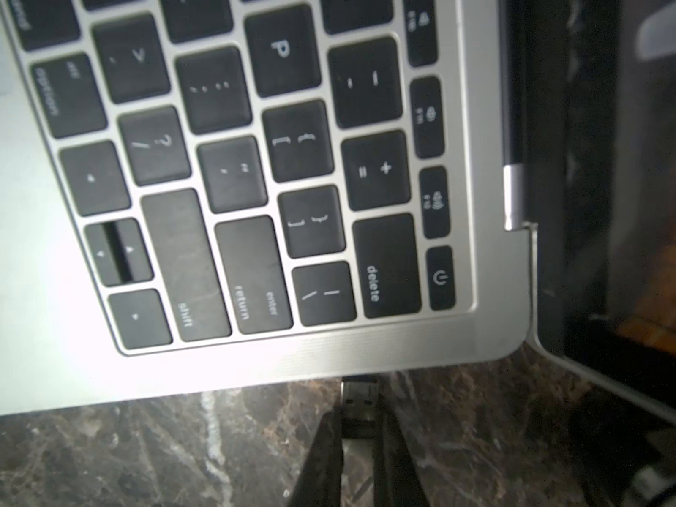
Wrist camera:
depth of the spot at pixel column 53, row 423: 110 millimeters
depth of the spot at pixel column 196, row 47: 70 millimeters
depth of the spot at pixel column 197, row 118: 73 millimeters
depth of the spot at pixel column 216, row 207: 77 millimeters
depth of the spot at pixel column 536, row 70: 63 millimeters
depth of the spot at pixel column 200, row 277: 81 millimeters
